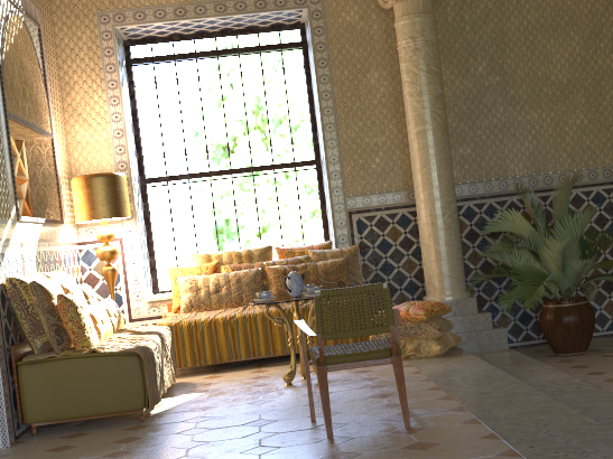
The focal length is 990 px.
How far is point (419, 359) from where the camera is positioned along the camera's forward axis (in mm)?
12020

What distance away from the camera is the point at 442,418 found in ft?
27.3

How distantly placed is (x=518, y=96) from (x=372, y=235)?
3.01 meters

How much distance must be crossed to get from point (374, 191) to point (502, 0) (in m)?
3.44

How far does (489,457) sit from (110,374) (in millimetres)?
4405

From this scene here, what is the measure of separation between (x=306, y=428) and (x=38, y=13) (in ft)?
24.9

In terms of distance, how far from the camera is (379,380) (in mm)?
10784

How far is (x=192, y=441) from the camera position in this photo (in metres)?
8.62

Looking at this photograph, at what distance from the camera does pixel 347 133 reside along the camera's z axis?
47.9 ft

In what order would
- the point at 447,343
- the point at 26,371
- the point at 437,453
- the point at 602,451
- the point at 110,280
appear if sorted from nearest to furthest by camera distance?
the point at 602,451
the point at 437,453
the point at 26,371
the point at 447,343
the point at 110,280

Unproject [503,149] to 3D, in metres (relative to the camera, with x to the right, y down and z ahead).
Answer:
(2.94, -1.19, 14.69)

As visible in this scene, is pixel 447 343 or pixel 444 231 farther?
pixel 444 231

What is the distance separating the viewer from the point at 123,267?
14.4 meters

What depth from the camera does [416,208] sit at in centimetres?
1463

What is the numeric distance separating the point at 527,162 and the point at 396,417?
280 inches

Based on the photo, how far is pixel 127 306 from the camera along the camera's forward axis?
1442cm

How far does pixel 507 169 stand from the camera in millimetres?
14696

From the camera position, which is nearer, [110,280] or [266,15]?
[110,280]

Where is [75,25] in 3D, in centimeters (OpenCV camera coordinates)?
(-331, -294, 1442)

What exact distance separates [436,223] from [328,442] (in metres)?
6.31

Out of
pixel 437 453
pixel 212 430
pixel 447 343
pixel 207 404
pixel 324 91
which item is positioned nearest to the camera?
pixel 437 453

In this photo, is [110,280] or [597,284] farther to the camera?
[597,284]

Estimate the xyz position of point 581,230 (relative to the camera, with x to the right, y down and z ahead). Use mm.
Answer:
(3659, 8, 13108)
